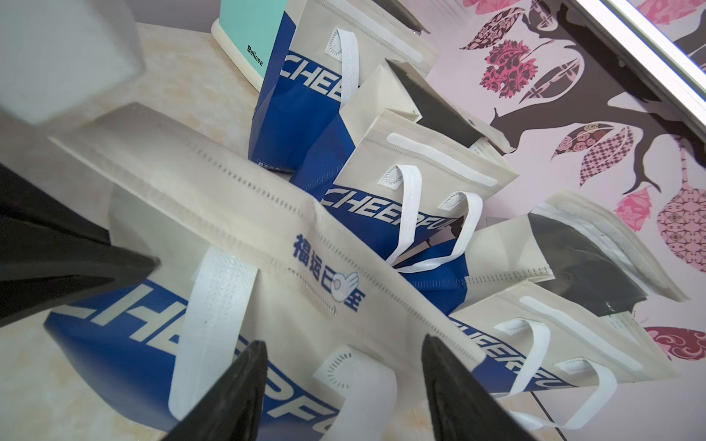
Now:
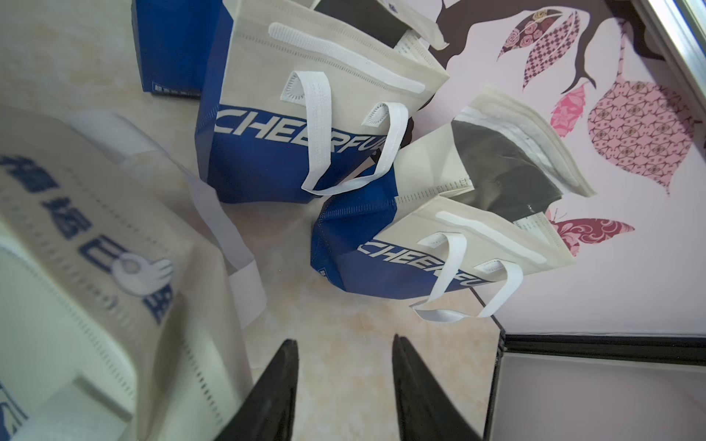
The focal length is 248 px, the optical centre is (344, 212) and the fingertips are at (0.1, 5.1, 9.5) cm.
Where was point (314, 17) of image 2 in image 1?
[420, 129]
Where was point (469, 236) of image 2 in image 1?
[552, 327]
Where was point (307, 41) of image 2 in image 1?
[411, 145]
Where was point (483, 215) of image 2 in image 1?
[569, 306]
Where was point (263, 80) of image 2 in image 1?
[370, 169]
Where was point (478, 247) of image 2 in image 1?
[560, 341]
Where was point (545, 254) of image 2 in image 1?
[640, 360]
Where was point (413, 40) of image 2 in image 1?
[485, 145]
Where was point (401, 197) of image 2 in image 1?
[472, 278]
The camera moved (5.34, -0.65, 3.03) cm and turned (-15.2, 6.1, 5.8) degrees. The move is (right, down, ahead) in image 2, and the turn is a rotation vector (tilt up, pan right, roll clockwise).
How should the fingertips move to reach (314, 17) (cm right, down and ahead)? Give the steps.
Same point in image 1: (420, 129)
Lens distortion: small
With the camera's turn undone = (420, 129) rotated by (15.2, -6.1, -5.8) degrees = (387, 43)
Shift in x = 387 - 314 = 73 px
Pixels from centre = 387 - 344 = 43 px
Depth = (focal length * move right - pixels from centre * move ahead) / shift = (248 * 5.34 - 43 * 3.03) / 73 = (1324.32 - 130.29) / 73 = 1194.03 / 73 = 16.4 cm
Right of the camera ~ -2.0 cm
Down from the camera ~ -12.0 cm
From the fingertips = (right, down, depth) - fingertips = (-2.0, -12.0, 16.4) - (0.1, 5.1, 9.5) = (-2.1, -17.1, 6.9) cm
Between the fingers? no
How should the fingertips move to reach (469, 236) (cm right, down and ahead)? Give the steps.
Same point in image 1: (552, 327)
Lens distortion: small
With the camera's turn undone = (552, 327) rotated by (15.2, -6.1, -5.8) degrees = (505, 232)
Shift in x = 505 - 469 = 36 px
Pixels from centre = 505 - 344 = 161 px
Depth = (focal length * move right - pixels from centre * move ahead) / shift = (248 * 5.34 - 161 * 3.03) / 36 = (1324.32 - 487.83) / 36 = 836.49 / 36 = 23.2 cm
Right of the camera = (x - centre x) * depth / focal length = (469 - 344) * 23.2 / 248 = 11.7 cm
Down from the camera = (y - centre y) * depth / focal length = (236 - 212) * 23.2 / 248 = 2.2 cm
From the fingertips = (right, down, depth) - fingertips = (11.7, 2.2, 23.2) - (0.1, 5.1, 9.5) = (11.6, -2.9, 13.7) cm
Between the fingers? no
